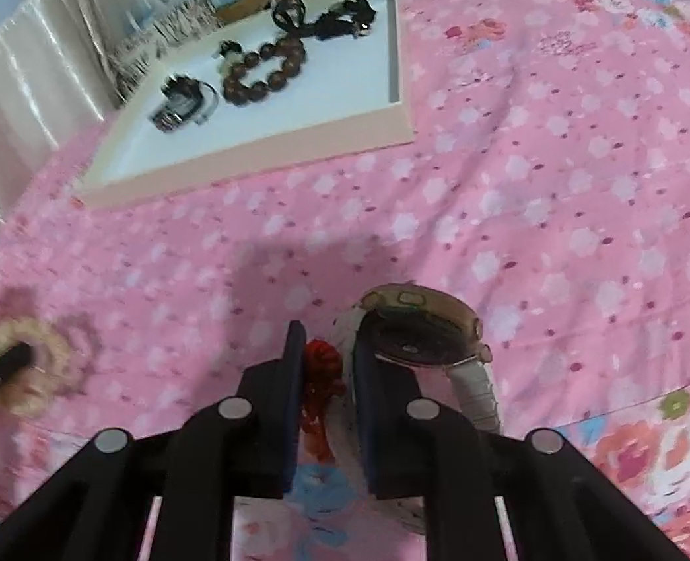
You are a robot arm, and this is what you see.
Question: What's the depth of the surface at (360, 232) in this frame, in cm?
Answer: 23.2

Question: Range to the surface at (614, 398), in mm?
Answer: 140

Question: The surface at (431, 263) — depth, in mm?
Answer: 205

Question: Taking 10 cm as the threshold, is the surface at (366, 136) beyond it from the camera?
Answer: yes

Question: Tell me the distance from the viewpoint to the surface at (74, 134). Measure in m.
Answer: 0.572

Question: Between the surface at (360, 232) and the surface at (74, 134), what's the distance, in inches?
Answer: 25.0

